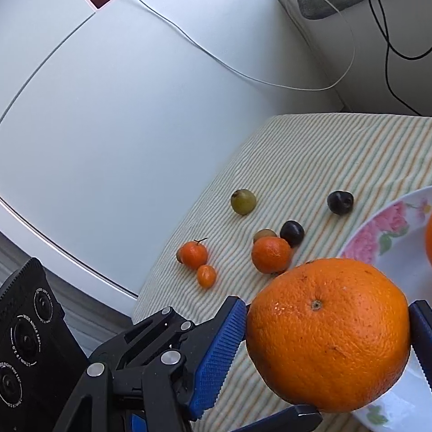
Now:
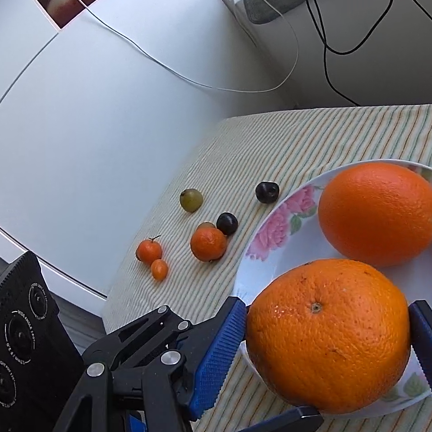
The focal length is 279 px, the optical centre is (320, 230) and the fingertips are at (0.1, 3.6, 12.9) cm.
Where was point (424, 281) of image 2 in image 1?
out of view
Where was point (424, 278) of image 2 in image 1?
out of view
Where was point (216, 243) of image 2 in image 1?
[283, 255]
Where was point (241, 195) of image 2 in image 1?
[305, 202]
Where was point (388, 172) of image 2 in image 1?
out of view
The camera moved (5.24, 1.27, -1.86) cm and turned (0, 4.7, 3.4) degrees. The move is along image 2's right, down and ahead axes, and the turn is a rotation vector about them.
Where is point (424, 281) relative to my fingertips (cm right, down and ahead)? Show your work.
Same point in image 1: out of view, so can't triangulate
Estimated depth ≈ 16.2 cm
Right of the camera ≈ 6.4 cm
Down from the camera ≈ 3.2 cm
From the fingertips = (right, down, depth) - fingertips = (6.4, 3.2, 16.2) - (0.1, 3.6, 12.9) = (6.3, -0.4, 3.3) cm
Between the fingers? no
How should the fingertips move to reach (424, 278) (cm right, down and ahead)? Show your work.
Same point in image 1: out of view, so can't triangulate
Estimated depth ≈ 16.3 cm
Right of the camera ≈ 6.4 cm
Down from the camera ≈ 3.0 cm
From the fingertips = (right, down, depth) - fingertips = (6.4, 3.0, 16.3) - (0.1, 3.6, 12.9) = (6.3, -0.6, 3.4) cm
Between the fingers? no
